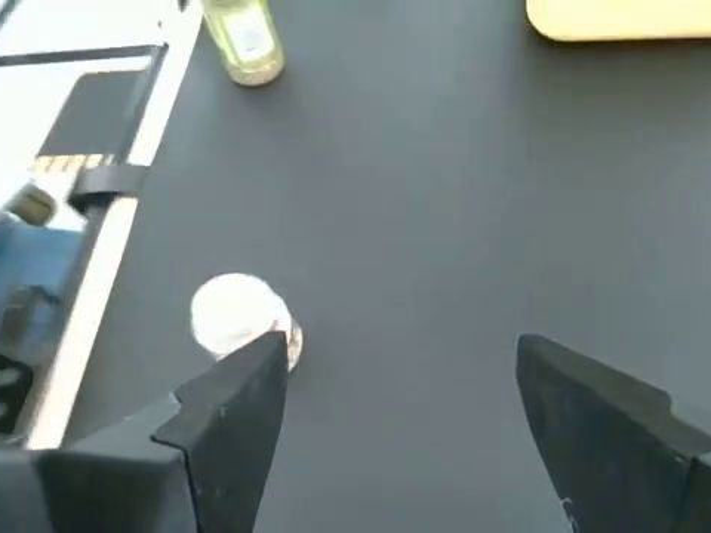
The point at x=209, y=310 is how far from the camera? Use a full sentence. Seen from the camera, the point at x=209, y=310 lies at a depth of 210 mm.
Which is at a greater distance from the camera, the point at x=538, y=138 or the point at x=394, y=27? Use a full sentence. Of the point at x=538, y=138 and the point at x=394, y=27, the more remote from the camera is the point at x=394, y=27.
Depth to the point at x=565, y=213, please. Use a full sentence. The camera depth at the point at x=565, y=213 is 276 mm.
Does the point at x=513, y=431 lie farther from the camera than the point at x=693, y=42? no
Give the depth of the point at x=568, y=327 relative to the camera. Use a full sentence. The camera sees the point at x=568, y=327 at a depth of 244 mm.
